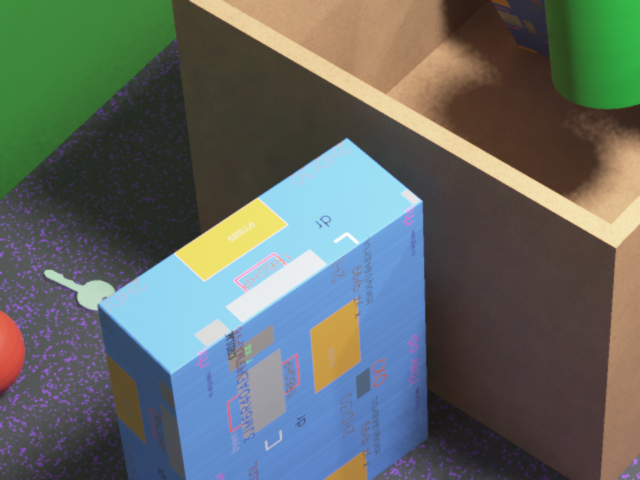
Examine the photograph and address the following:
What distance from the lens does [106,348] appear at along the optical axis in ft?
4.289

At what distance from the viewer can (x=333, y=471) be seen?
142.2cm

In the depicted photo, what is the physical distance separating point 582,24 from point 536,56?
222 millimetres

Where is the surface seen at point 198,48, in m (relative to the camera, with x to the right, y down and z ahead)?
(-0.068, -0.106, 1.428)

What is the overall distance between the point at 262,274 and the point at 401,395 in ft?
0.554

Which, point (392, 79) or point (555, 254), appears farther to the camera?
point (392, 79)

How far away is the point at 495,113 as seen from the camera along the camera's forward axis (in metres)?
1.632

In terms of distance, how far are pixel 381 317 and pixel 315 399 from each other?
56mm

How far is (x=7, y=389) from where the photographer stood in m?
1.495

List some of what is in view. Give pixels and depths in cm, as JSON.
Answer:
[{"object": "key", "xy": [84, 292], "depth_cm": 155.3}]

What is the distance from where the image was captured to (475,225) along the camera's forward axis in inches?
53.17

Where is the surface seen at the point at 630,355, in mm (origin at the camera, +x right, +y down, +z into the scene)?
(166, 62, 1370)

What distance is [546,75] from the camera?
1.651 meters

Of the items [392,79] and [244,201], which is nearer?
[244,201]

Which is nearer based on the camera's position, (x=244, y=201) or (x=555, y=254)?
(x=555, y=254)

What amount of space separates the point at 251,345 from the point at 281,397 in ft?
0.196

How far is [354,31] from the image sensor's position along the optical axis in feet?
5.160

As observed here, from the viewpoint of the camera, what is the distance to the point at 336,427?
1.395 m
